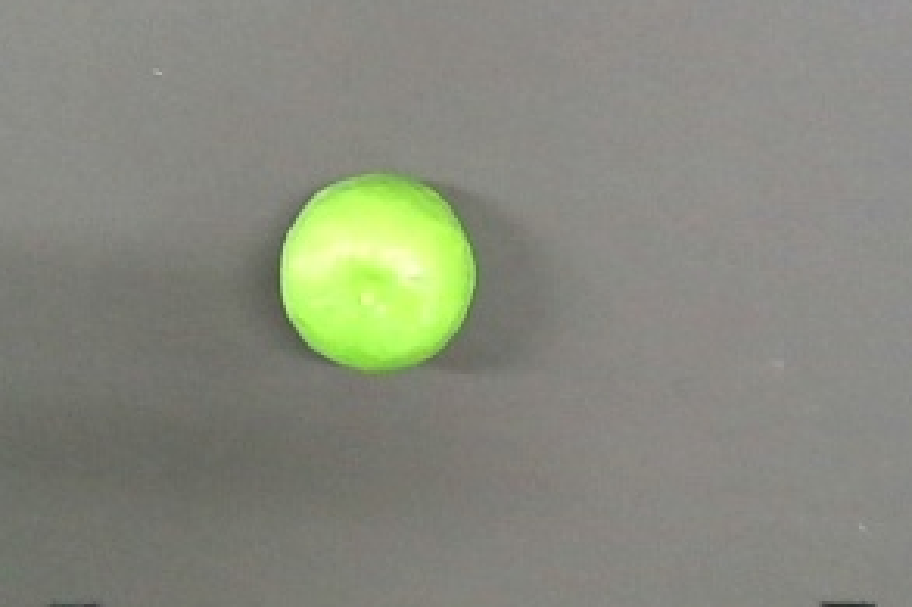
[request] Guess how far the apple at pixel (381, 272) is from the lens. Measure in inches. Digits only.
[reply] 17.7
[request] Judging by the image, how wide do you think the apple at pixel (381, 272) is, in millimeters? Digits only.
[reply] 77
